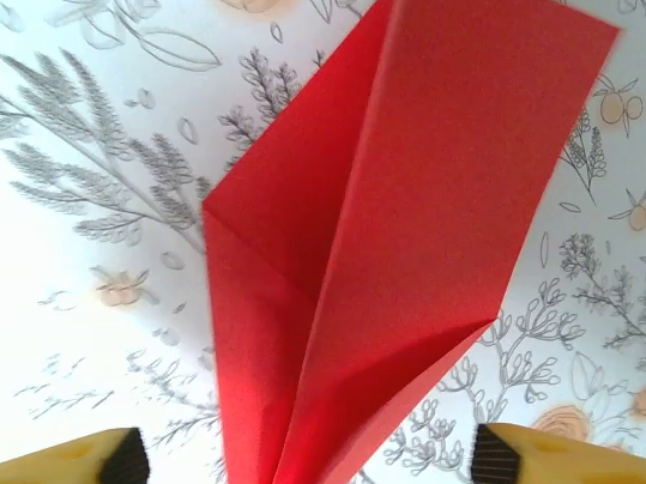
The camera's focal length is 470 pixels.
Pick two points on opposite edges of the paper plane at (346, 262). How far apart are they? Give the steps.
Physical size ≈ 17.4 cm
Endpoints: (221, 409), (566, 8)
Apparent size = √((566 - 221)² + (409 - 8)²) = 529 px
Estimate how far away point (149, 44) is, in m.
0.121
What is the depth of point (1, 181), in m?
0.118
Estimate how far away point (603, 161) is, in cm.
17.6
